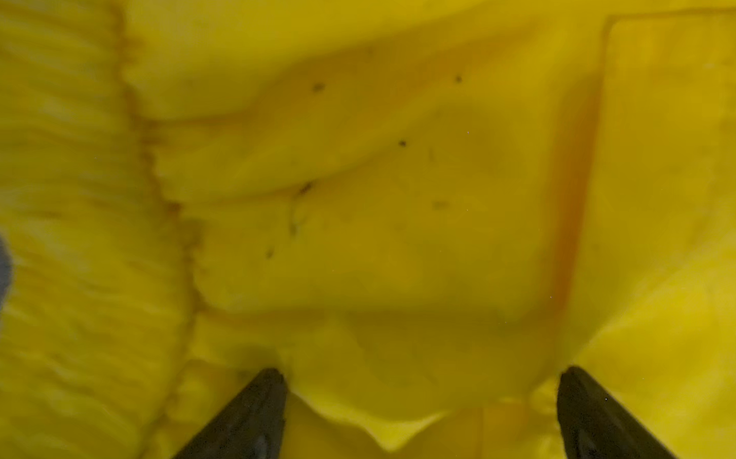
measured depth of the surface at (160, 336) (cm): 10.2
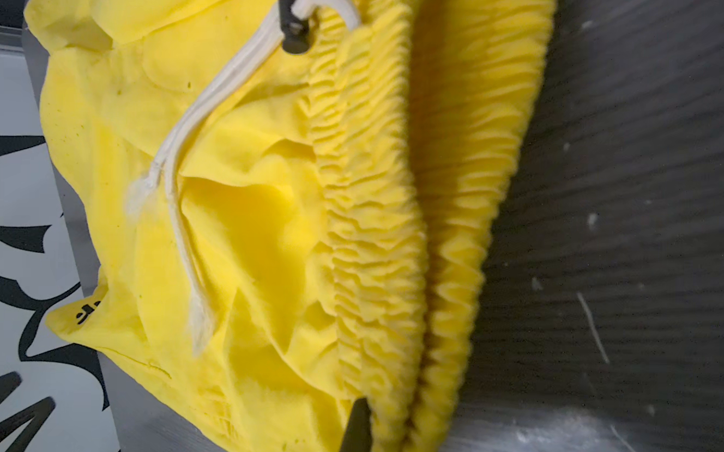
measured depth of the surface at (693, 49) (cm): 6.2
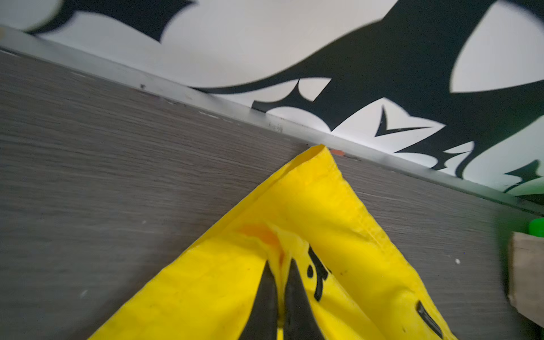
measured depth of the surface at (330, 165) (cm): 23.0
